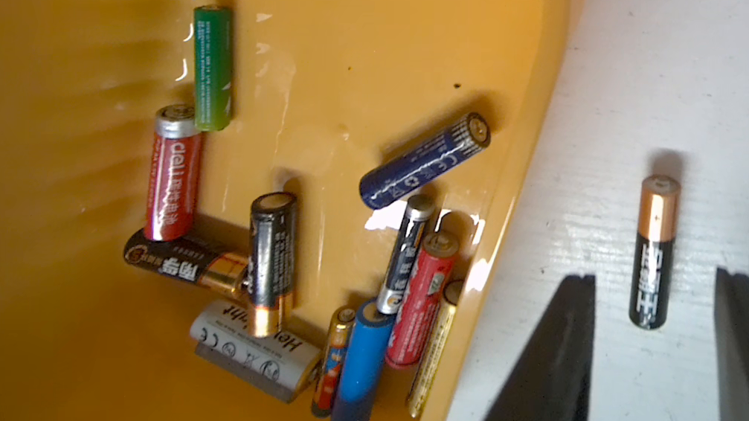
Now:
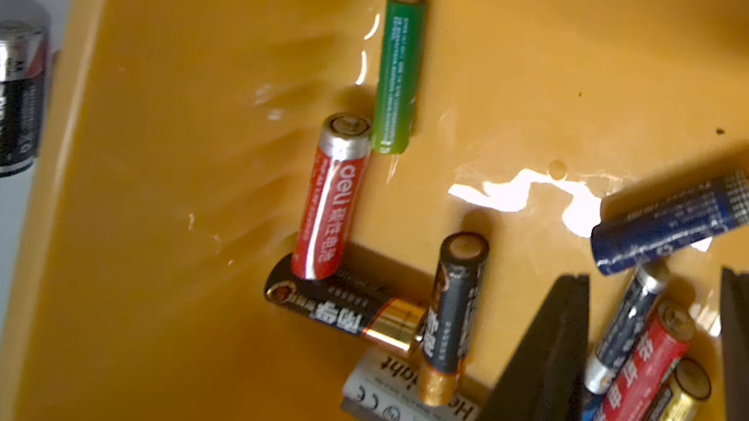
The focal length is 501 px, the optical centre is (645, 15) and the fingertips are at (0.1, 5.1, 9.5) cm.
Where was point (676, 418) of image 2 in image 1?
[443, 325]
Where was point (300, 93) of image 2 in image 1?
[133, 89]
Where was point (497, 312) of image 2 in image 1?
[307, 254]
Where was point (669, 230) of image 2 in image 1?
[414, 165]
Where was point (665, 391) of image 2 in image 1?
[436, 304]
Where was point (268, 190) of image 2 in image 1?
[120, 169]
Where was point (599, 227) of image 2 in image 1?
[369, 172]
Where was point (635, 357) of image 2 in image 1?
[410, 277]
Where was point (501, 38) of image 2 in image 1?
[286, 31]
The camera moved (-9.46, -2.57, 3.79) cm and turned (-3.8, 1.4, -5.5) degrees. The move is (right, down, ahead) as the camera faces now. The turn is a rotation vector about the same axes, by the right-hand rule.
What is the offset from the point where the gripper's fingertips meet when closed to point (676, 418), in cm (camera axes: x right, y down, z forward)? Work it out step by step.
Match in image 1: (443, 325)
Lens distortion: small
Without the rotation = (443, 325) rotated by (3.8, -1.4, 5.5) degrees = (410, 263)
Disparity in x = 410 − 676 = -266 px
Pixels from centre = 410 − 645 = -235 px
Depth = (focal length × move right − pixels from centre × move ahead) ÷ disparity = (501 × (-9.46) − (-235) × 3.79) ÷ (-266) = (-4739.46 − (-890.65)) ÷ (-266) = -3848.81 ÷ (-266) = 14.5 cm
Right of the camera ≈ 0.9 cm
Down from the camera ≈ 10.9 cm
From the fingertips = (right, down, depth) − fingertips = (0.9, 10.9, 14.5) − (0.1, 5.1, 9.5) = (0.8, 5.8, 5.0) cm
If I closed now, would that point be between the fingertips? no
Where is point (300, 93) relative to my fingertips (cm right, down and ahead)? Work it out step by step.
Match in image 1: (133, 89)
Lens distortion: small
Without the rotation = (133, 89) rotated by (3.8, -1.4, 5.5) degrees = (106, 6)
Disparity in x = 106 − 300 = -194 px
Pixels from centre = 106 − 645 = -539 px
Depth = (focal length × move right − pixels from centre × move ahead) ÷ disparity = (501 × (-9.46) − (-539) × 3.79) ÷ (-194) = (-4739.46 − (-2042.81)) ÷ (-194) = -2696.65 ÷ (-194) = 13.9 cm
Right of the camera ≈ -9.6 cm
Down from the camera ≈ 2.0 cm
From the fingertips = (right, down, depth) − fingertips = (-9.6, 2.0, 13.9) − (0.1, 5.1, 9.5) = (-9.7, -3.1, 4.4) cm
If I closed now, would that point be between the fingertips? no
